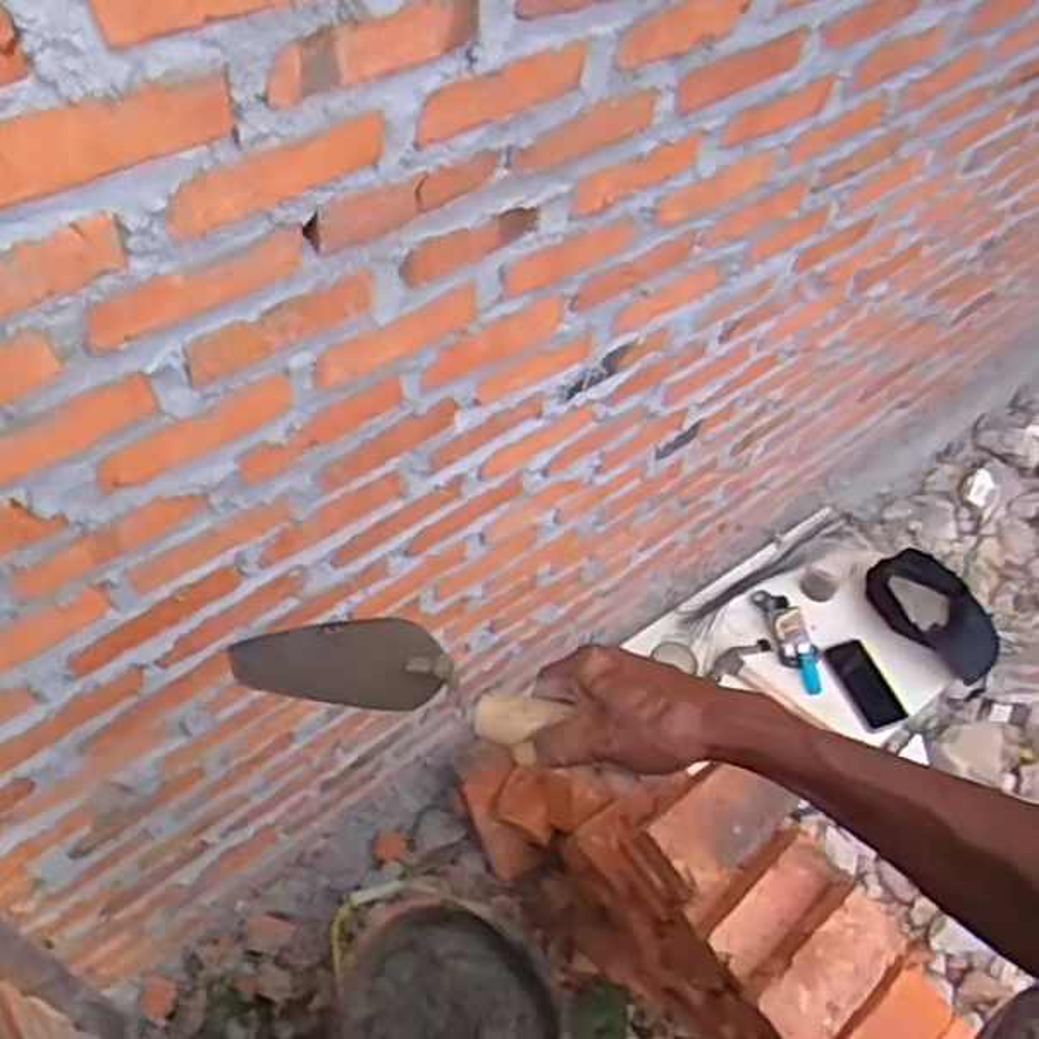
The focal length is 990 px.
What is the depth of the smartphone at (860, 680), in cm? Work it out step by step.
Edges: (838, 643), (891, 726)
Physical size across the view: about 15.7 cm
Size in the image = sqrt((891 - 838)^2 + (726 - 643)^2) = 98 px
Distance from the camera = focal length * physical size / size in the image = 990 * 15.7 / 98 = 158.6 cm
